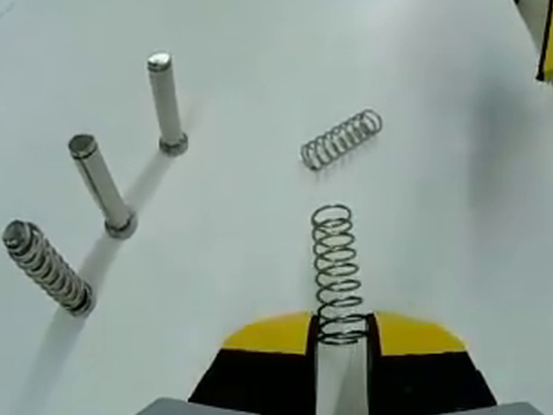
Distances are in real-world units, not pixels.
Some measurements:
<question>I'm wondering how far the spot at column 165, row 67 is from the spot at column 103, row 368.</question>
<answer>0.136m</answer>
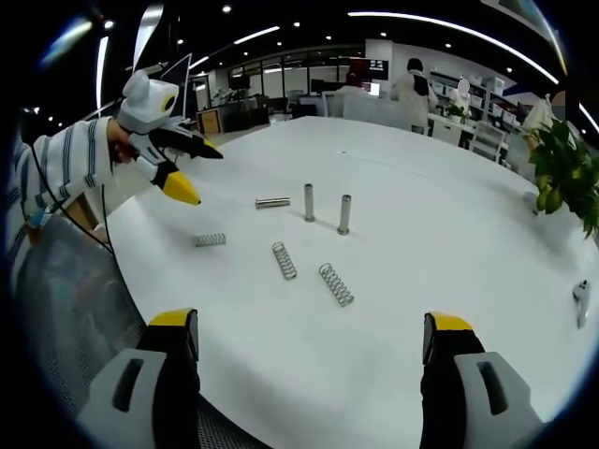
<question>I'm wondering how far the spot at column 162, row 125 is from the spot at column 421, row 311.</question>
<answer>0.416m</answer>
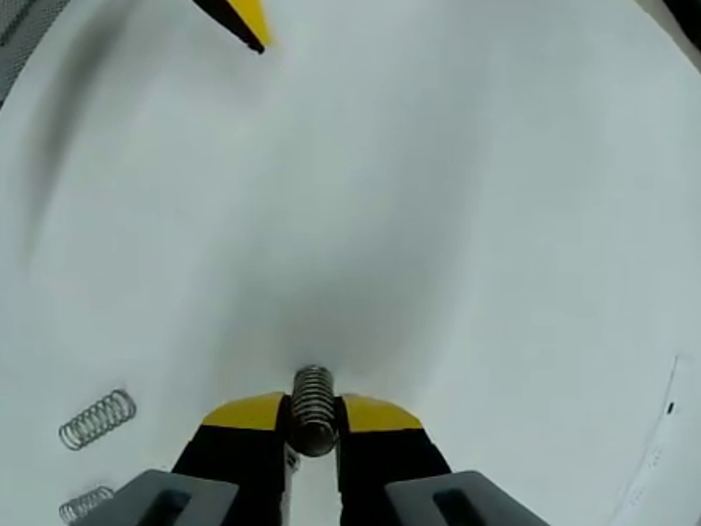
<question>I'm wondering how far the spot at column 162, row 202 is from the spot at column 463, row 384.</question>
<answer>0.164m</answer>
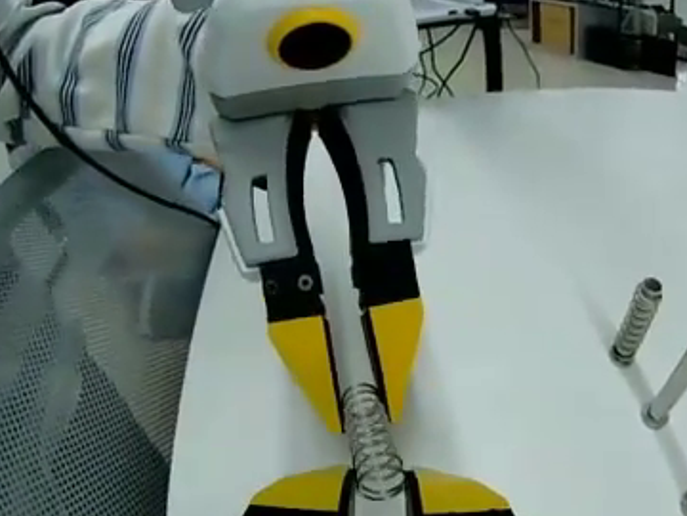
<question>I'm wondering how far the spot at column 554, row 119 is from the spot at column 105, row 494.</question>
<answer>0.621m</answer>
